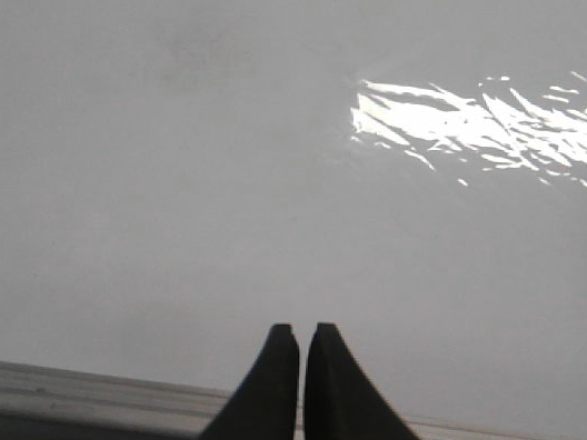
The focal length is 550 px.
### Distance, point [414, 322] to point [478, 283]? Use centimeters.
3.4 cm.

### Roughly how far is point [366, 50] from point [372, 16] in the actual scene? Use centimeters.
1.9 cm.

### Find the depth of point [414, 322]. Use centimeters.
24.2 cm.

### Range to point [252, 318]? Use centimeters.
24.2 cm.

### i need the depth for point [390, 90]
Use centimeters.
26.5 cm.

### Camera distance of point [403, 302]? Use centimeters.
24.4 cm.

